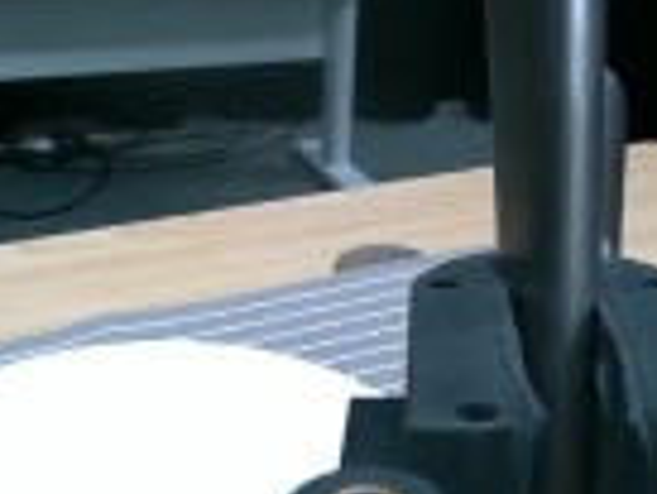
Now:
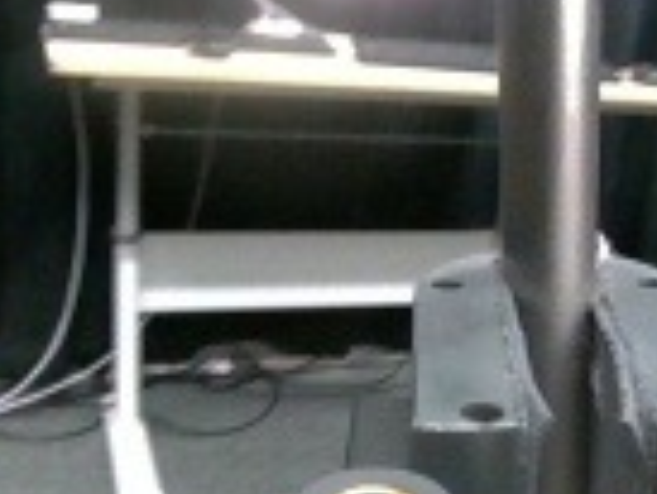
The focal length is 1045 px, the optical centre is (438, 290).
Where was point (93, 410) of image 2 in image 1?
out of view
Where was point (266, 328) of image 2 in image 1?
[86, 99]
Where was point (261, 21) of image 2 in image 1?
out of view
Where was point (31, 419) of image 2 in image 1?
out of view
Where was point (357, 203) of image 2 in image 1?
out of view
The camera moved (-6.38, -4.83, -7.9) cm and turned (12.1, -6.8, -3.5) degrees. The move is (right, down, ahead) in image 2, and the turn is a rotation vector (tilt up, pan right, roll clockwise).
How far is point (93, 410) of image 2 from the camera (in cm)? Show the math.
Same point in image 1: out of view, so can't triangulate
Estimated depth ≈ 198.7 cm
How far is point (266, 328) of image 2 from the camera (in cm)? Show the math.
Same point in image 1: (86, 99)
Lens distortion: small
With the camera's turn undone = (86, 99) rotated by (-12.1, 6.8, 3.5) degrees = (230, 308)
Parallax in x = 230 - 266 = -36 px
Pixels from centre = 230 - 438 = -208 px
Depth = (focal length × move right - pixels from centre × move ahead) / parallax = (1045 × (-6.38) - (-208) × (-7.9)) / (-36) = (-6667.1 - 1643.2) / (-36) = -8310.3 / (-36) = 230.8 cm
